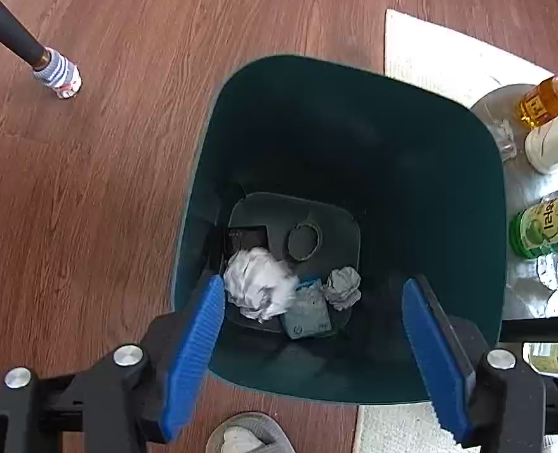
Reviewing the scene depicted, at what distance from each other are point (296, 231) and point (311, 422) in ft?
0.857

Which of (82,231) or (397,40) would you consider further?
(397,40)

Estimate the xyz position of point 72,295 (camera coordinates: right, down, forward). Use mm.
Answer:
(-277, 98, 466)

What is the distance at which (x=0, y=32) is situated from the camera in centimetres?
32.3

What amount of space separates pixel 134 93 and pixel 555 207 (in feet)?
1.877

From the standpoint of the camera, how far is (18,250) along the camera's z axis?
0.463 m

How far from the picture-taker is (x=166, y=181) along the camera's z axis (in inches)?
20.17

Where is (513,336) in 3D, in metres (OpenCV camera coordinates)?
(0.249, 0.127, 0.356)

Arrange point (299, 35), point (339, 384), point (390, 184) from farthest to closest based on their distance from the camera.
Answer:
point (299, 35) → point (390, 184) → point (339, 384)

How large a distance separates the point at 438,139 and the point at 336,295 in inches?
9.51

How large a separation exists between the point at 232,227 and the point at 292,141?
169 mm

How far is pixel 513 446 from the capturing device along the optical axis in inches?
2.01

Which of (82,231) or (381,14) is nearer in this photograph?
(82,231)

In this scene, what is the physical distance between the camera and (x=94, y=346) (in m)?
0.458

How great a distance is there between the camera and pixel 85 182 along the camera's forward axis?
495mm

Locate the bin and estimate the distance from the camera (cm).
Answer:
[346, 141], 36.5 cm

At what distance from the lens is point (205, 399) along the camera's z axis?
1.532ft

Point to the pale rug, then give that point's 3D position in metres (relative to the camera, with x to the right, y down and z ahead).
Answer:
[441, 56], at (0.295, -0.307, 0.617)

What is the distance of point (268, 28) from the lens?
1.904 feet
